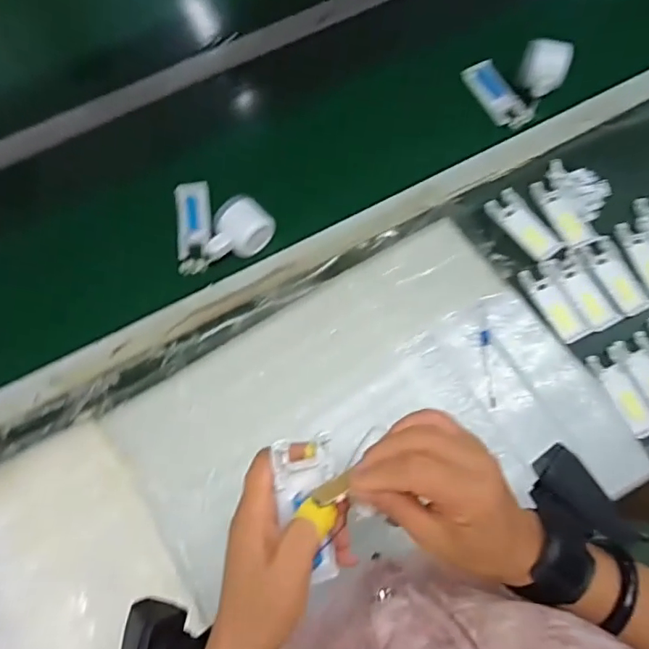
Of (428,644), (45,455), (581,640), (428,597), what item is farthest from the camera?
(45,455)

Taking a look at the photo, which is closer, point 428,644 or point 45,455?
point 428,644

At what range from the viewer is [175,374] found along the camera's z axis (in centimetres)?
61.4

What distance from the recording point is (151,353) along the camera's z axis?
0.623 m

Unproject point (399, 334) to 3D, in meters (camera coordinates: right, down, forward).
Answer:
(0.091, 0.013, 0.612)

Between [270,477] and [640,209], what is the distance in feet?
1.998

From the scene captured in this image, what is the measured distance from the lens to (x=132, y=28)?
0.985 m

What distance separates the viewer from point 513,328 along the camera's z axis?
1.986 ft

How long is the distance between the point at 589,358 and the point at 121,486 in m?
0.553

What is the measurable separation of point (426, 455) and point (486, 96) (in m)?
0.614

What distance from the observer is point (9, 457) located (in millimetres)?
591

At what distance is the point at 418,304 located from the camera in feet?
2.027

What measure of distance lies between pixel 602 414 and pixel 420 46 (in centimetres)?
59.7

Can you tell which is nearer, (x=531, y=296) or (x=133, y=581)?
(x=133, y=581)

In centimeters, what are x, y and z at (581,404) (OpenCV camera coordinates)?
(29.4, 9.2, 57.0)

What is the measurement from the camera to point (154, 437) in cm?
58.0

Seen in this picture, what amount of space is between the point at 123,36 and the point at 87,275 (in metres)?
0.533

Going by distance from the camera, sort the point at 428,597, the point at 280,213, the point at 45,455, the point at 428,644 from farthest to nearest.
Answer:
the point at 280,213, the point at 45,455, the point at 428,597, the point at 428,644

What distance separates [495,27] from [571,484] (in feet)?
2.318

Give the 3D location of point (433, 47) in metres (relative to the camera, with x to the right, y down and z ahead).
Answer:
(0.167, -0.420, 0.789)

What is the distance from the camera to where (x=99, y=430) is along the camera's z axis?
23.34 inches

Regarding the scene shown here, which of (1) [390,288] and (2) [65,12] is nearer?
(1) [390,288]

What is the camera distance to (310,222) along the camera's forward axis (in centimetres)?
87.8
